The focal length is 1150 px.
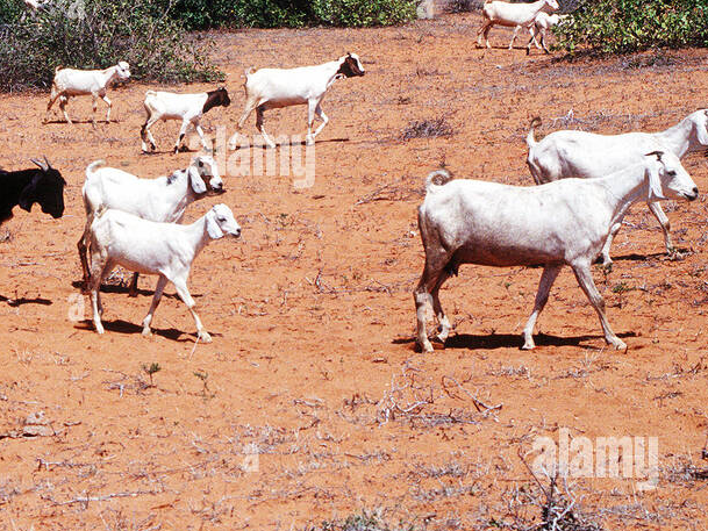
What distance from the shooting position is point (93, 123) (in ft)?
62.2

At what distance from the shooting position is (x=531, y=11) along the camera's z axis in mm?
24922

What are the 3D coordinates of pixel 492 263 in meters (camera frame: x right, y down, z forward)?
(1.04, -0.02, 8.82)

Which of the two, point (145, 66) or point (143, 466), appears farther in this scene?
point (145, 66)

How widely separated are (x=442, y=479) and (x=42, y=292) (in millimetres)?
5588

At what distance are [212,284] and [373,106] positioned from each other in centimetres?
949

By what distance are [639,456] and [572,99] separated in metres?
12.5

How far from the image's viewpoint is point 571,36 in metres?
23.0

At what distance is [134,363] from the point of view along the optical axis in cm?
821

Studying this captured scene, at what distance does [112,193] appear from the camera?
10417 millimetres

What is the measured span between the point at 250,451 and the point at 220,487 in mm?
528

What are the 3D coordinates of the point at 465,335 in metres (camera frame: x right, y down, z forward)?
(0.89, 0.56, 9.37)

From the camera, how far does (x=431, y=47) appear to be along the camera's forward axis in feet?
87.5

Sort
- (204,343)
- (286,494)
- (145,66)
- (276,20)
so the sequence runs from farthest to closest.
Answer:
1. (276,20)
2. (145,66)
3. (204,343)
4. (286,494)

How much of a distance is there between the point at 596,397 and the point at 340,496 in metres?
2.34

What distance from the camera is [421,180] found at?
14621 millimetres

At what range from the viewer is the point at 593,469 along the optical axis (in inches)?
248

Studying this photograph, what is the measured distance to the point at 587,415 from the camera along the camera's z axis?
7254 millimetres

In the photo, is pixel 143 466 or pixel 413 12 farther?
pixel 413 12

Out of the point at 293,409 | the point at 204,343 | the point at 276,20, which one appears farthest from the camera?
the point at 276,20

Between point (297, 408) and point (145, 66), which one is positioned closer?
point (297, 408)

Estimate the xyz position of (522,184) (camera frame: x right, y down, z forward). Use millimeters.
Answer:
(1982, -970, 13778)

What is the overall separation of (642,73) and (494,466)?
1509 cm
